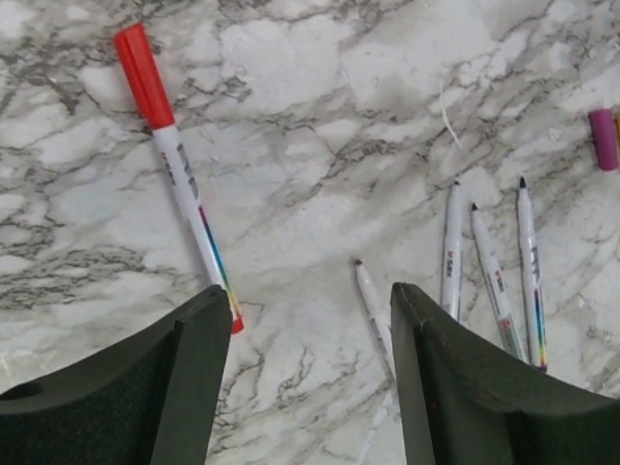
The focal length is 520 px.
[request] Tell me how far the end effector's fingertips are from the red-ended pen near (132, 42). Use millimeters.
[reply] 127 mm
